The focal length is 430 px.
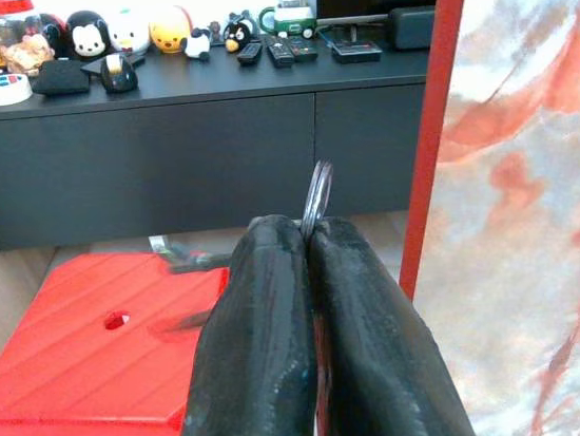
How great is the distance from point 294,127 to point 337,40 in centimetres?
29.5

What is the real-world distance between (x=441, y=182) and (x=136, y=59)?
973 mm

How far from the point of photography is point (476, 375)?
1.024ft

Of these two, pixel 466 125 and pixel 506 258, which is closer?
pixel 466 125

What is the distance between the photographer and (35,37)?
0.948 meters

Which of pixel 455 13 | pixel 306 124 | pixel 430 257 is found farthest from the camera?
pixel 306 124

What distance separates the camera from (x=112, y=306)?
0.561m

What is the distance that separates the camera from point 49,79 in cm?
85.7

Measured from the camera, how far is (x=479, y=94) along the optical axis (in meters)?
0.178

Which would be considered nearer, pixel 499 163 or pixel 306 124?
pixel 499 163

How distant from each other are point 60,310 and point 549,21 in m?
0.597

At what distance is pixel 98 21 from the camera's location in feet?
3.388

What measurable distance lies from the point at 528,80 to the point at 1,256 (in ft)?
3.887

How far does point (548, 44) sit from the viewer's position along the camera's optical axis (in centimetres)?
17.1

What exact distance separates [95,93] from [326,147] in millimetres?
493

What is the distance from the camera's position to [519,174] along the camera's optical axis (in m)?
0.208

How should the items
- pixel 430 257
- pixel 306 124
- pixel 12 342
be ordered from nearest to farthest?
pixel 430 257, pixel 12 342, pixel 306 124

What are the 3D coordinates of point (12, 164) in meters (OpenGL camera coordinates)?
(-0.578, 0.112, -0.864)

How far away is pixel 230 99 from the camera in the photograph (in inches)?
33.27

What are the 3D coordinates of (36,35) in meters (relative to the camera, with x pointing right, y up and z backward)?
(-0.578, 0.416, -0.950)

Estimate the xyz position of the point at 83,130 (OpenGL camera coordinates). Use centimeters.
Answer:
(-41.5, 17.6, -84.3)

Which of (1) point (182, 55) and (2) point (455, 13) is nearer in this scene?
(2) point (455, 13)

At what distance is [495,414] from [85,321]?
1.543ft
